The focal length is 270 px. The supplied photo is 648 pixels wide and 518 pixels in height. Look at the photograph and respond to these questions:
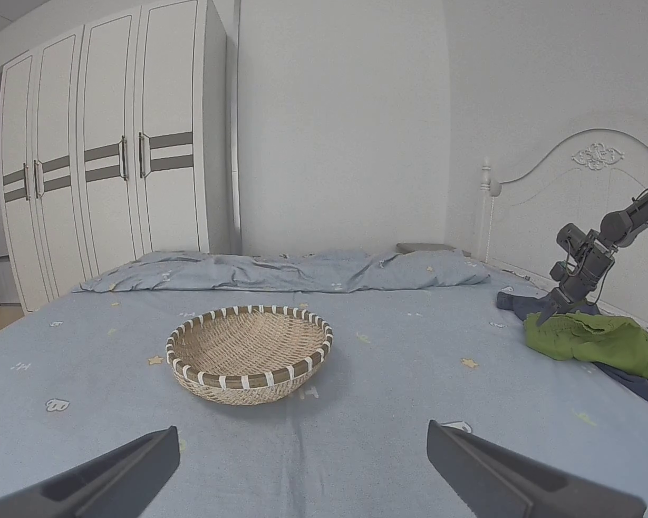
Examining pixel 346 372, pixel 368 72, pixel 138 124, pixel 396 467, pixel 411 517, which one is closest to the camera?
pixel 411 517

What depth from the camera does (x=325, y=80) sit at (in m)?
1.751

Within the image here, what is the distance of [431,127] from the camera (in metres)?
1.893

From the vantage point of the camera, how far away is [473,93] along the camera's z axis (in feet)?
5.006

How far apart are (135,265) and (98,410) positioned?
88.8 centimetres

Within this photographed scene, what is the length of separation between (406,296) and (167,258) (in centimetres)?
97.5

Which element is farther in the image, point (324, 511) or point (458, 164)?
point (458, 164)

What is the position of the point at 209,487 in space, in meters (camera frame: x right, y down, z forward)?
(-0.119, 0.239, 0.214)

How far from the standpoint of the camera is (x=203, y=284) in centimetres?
87.4

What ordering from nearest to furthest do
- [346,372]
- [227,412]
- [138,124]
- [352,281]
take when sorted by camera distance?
[227,412] → [346,372] → [352,281] → [138,124]

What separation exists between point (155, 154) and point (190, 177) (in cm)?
23.3

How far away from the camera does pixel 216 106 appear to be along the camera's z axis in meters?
1.482

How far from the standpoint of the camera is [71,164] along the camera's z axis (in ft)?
3.829

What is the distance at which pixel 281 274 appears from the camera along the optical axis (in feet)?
3.056

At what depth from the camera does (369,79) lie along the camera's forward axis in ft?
5.826

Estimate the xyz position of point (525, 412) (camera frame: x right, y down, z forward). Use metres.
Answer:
(0.320, 0.226, 0.330)

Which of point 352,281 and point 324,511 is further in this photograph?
point 352,281

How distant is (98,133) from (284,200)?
4.031ft

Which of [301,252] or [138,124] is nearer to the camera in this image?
[138,124]

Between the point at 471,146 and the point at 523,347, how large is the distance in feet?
4.990

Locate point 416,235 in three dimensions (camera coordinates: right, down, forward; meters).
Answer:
(0.698, -0.183, 2.036)

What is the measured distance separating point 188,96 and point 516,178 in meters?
1.669

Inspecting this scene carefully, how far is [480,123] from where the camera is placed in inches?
59.12
